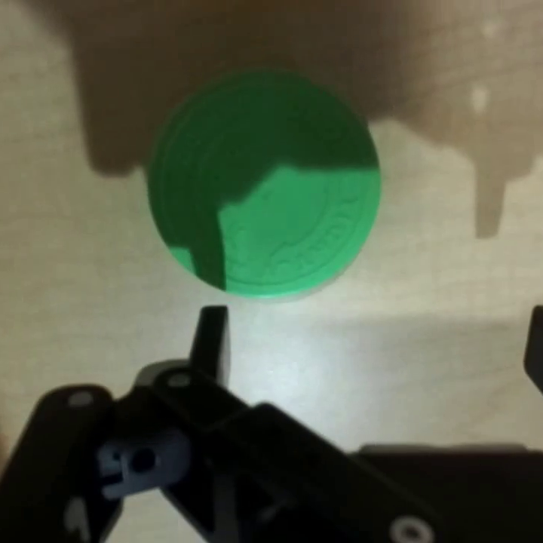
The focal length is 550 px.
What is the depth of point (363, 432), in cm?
22.6
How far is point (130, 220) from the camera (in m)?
0.19
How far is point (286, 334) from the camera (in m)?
0.21
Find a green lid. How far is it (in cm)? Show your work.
Pixel: (265, 185)
Edge pixels: (161, 129), (366, 240)
Span in pixels = sqrt((366 - 161)^2 + (240 - 129)^2) = 233 px
Actual span: about 7.1 cm
Distance from the camera = focal length * actual span / span in pixels = 550 * 7.1 / 233 = 16.8 cm
